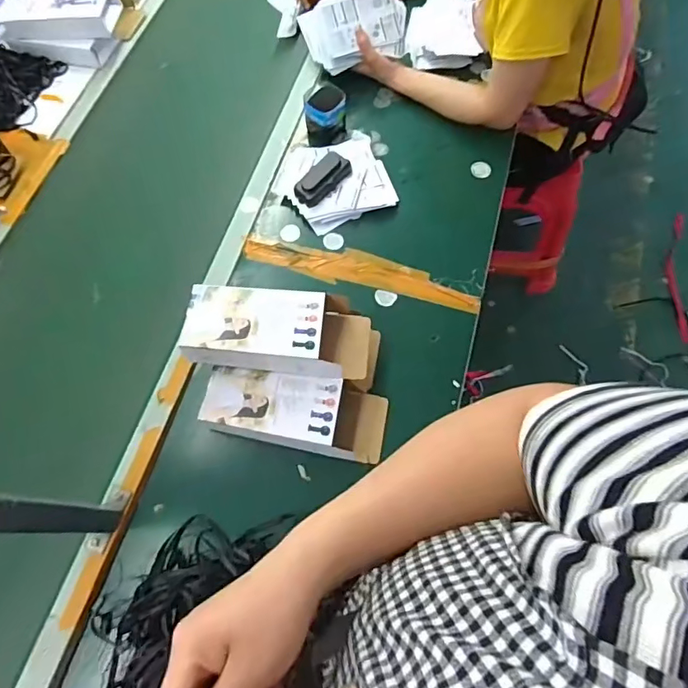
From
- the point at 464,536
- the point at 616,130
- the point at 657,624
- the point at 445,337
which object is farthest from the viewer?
the point at 616,130

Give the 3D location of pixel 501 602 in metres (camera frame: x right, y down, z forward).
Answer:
(0.071, 0.117, 0.243)

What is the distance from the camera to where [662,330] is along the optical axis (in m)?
1.481

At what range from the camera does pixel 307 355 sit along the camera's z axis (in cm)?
65.7

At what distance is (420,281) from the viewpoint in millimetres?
800

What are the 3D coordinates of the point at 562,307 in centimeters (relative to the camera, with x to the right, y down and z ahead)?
(66.9, -12.3, 155.5)

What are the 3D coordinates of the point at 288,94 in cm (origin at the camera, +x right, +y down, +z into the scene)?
(-11.7, -52.1, 96.6)

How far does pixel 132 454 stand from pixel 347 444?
310mm

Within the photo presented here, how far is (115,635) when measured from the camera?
649 mm

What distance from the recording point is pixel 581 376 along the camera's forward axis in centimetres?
150.7

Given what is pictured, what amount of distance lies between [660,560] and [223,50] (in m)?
1.194

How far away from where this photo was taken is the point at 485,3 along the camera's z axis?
78.3 cm

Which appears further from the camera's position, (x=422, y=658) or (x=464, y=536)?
(x=464, y=536)

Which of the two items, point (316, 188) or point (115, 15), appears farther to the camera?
point (115, 15)

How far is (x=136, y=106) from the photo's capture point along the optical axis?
3.242 feet

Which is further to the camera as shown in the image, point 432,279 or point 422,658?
point 432,279

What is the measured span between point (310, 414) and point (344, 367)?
0.265 ft

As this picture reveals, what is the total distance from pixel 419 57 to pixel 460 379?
656mm

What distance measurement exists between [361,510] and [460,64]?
3.071 ft

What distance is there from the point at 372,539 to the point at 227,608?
95mm

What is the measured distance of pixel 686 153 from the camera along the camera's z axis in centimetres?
166.9

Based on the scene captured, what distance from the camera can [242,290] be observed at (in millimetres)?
674

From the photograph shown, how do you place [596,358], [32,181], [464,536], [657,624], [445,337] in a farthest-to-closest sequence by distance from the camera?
[596,358] > [32,181] > [445,337] > [464,536] > [657,624]
